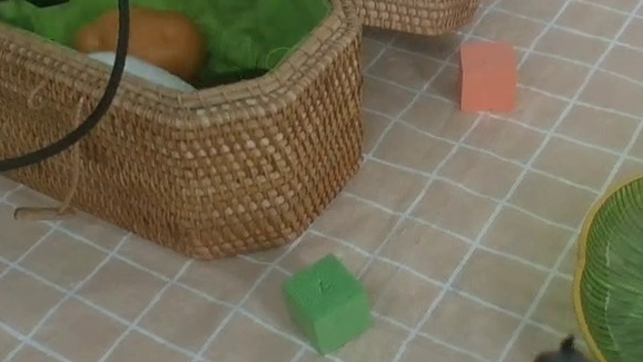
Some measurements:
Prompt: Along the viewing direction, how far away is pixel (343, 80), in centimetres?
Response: It's roughly 60.0 cm from the lens.

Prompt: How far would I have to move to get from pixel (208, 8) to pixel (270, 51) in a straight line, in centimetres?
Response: Around 5.8 cm.

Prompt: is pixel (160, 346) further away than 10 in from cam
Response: yes

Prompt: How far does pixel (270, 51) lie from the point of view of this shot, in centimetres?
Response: Somewhere near 68.8 cm.

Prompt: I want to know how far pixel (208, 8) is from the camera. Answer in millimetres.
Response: 705 mm or so.

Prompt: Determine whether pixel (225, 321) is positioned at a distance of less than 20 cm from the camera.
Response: no

